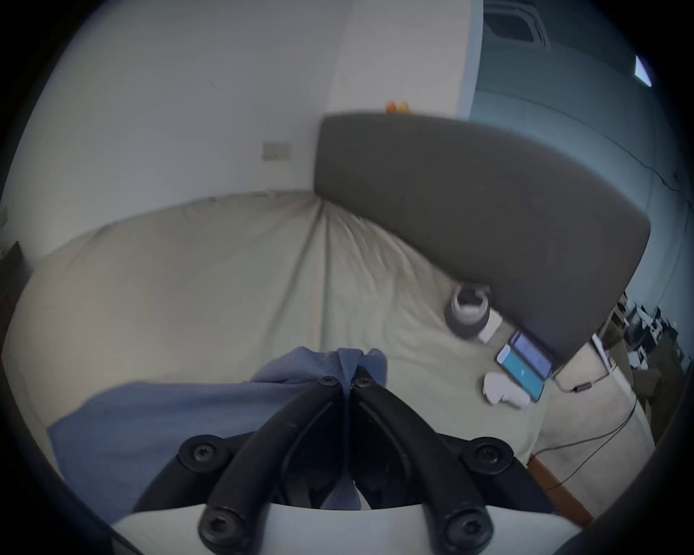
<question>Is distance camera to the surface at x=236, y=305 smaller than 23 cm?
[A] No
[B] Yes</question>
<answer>[A] No</answer>
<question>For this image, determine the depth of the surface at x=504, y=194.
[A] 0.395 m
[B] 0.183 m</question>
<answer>[A] 0.395 m</answer>
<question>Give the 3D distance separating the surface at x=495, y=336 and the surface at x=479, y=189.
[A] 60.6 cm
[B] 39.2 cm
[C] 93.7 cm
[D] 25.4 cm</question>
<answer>[B] 39.2 cm</answer>
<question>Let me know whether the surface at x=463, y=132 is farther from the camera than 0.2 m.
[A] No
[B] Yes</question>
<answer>[B] Yes</answer>
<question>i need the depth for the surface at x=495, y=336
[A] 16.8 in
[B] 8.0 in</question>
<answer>[A] 16.8 in</answer>
